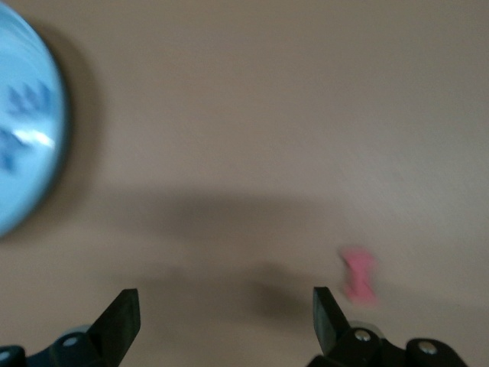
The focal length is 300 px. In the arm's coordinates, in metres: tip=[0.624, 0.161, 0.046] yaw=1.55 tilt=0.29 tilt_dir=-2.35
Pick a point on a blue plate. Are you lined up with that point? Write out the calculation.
Blue plate: at (33, 95)
Spot straight below the gripper: (245, 272)
Error right in the picture ~ -0.182 m
Error up in the picture ~ 0.144 m
Picture right, in the arm's axes = (cos(yaw), sin(yaw)) = (cos(1.55), sin(1.55)) = (0.021, 1.000)
Picture up, in the arm's axes = (-sin(yaw), cos(yaw)) = (-1.000, 0.021)
Move = error right * picture right + error up * picture up = -0.182 * (0.021, 1.000) + 0.144 * (-1.000, 0.021) = (-0.148, -0.179) m
Target = tip + move = (0.624, 0.161) + (-0.148, -0.179) = (0.476, -0.018) m
Length of the move = sqrt((-0.148)**2 + (-0.179)**2) = 0.232 m
Lined up (within 0.02 m)? 0.232 >= 0.02, so no
